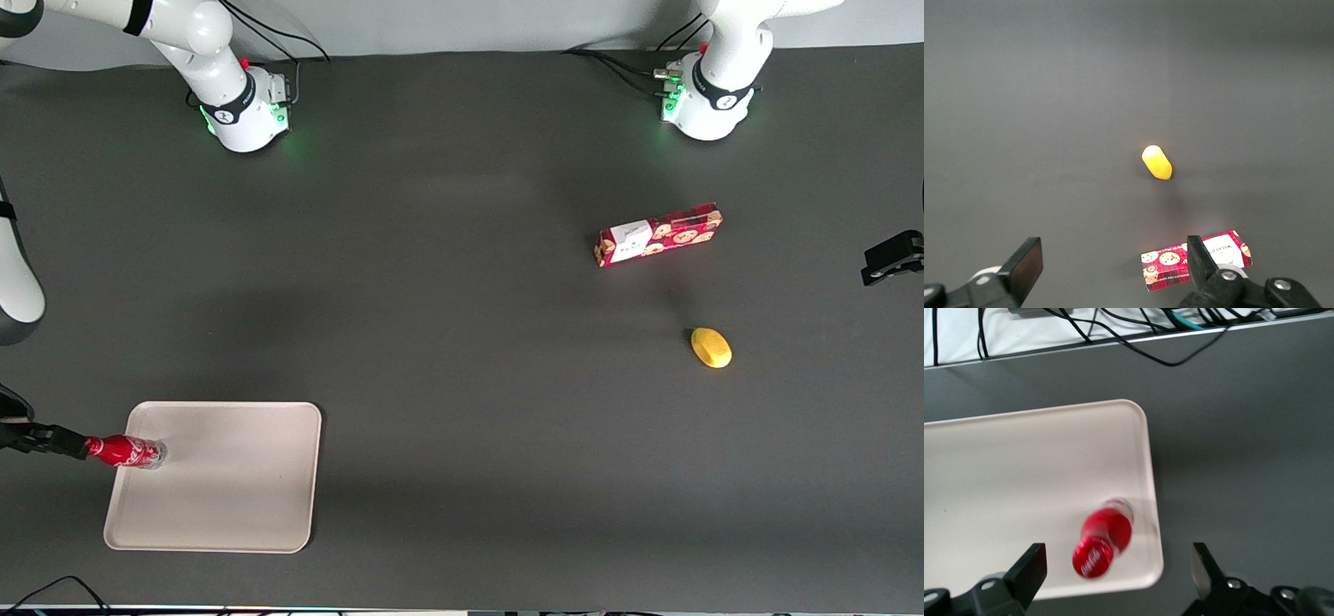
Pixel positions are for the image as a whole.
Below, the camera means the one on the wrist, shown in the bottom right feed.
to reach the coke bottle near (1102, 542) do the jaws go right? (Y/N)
N

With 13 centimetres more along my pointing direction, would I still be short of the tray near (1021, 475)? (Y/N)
Y

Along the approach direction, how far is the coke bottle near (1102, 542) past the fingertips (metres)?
0.021 metres

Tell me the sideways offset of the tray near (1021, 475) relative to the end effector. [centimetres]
15.4 centimetres left

